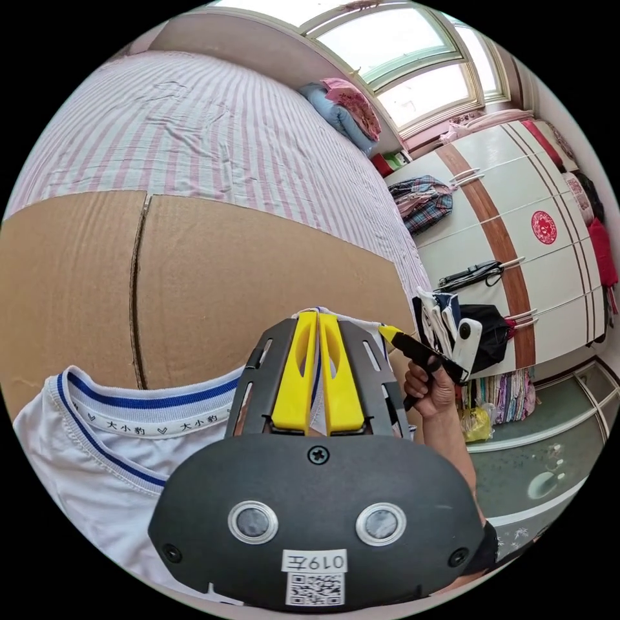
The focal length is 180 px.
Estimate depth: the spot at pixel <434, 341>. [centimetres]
55.9 cm
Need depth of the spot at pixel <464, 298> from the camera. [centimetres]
128.2 cm
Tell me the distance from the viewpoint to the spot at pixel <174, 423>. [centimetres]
9.2 cm
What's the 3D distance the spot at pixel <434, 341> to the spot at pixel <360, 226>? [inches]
18.4 in
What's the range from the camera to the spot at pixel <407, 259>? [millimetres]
765 mm
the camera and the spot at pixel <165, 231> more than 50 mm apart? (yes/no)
yes
